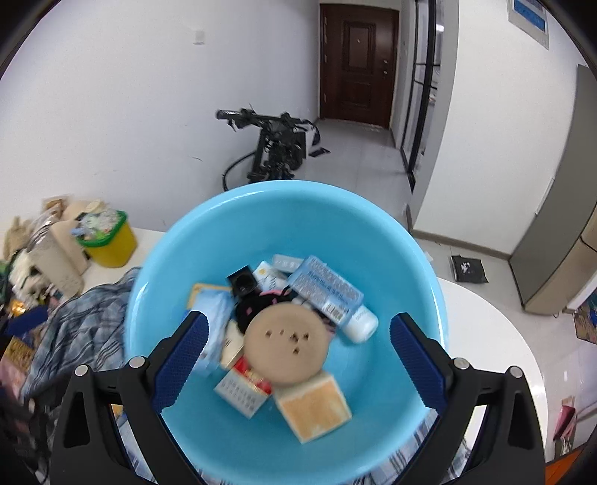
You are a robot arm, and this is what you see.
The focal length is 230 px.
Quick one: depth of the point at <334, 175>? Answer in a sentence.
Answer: The range from the camera to the point at <334, 175> is 209.2 cm.
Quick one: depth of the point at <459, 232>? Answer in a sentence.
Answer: The range from the camera to the point at <459, 232> is 134.4 cm.
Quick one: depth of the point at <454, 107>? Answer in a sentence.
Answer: The range from the camera to the point at <454, 107> is 81.4 cm.
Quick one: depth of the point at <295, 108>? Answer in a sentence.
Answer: The range from the camera to the point at <295, 108> is 232.8 cm.
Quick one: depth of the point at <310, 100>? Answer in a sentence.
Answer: The range from the camera to the point at <310, 100> is 283.8 cm.
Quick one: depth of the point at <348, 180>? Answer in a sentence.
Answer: The range from the camera to the point at <348, 180> is 202.8 cm.
